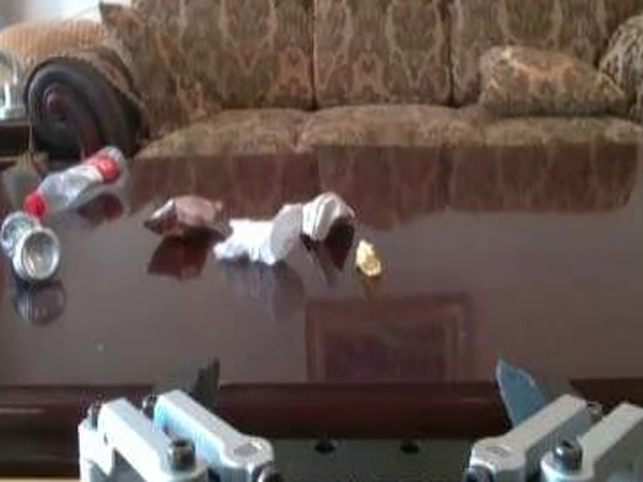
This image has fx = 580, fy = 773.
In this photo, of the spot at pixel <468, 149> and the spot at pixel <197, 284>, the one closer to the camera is the spot at pixel <197, 284>.
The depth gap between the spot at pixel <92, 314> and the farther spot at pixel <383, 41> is 150 centimeters.
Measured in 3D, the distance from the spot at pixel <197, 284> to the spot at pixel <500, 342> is 37 centimeters.
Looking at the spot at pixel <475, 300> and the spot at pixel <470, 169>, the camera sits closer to the spot at pixel <475, 300>.
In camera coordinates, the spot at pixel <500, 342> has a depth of 60 centimeters.
